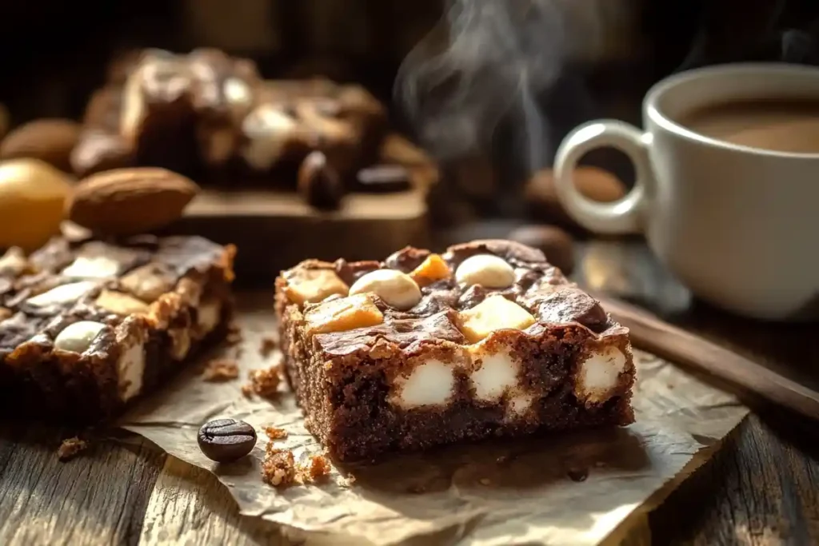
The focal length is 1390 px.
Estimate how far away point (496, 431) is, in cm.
26.9
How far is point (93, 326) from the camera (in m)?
0.274
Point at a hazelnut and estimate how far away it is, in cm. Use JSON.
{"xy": [389, 287], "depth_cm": 27.4}
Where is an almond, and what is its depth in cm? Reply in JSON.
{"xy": [130, 200], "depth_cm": 30.5}
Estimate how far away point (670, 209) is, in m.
0.302
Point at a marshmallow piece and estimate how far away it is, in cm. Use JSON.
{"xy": [493, 317], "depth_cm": 26.8}
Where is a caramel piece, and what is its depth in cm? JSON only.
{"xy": [343, 315], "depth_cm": 26.7}
